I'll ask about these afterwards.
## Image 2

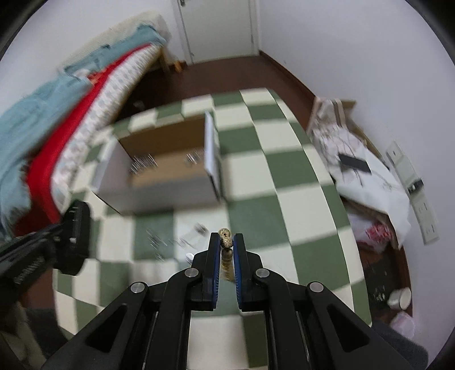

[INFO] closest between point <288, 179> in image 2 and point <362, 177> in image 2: Point <288, 179> in image 2
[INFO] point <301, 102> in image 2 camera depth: 106.7 centimeters
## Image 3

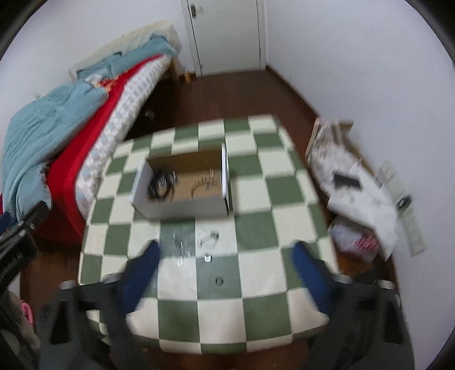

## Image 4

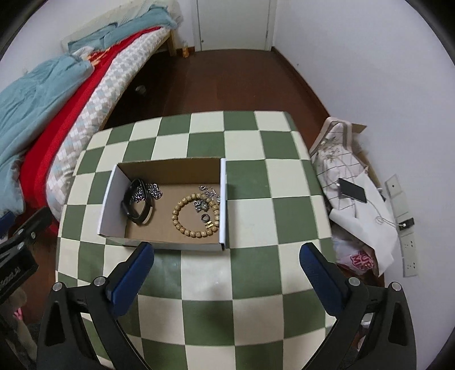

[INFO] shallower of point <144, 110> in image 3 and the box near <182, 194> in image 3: The box near <182, 194> in image 3
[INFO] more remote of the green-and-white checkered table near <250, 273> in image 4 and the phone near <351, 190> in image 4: The phone
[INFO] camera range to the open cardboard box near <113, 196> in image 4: 22.9 centimeters
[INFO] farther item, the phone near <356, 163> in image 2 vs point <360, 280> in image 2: The phone near <356, 163> in image 2
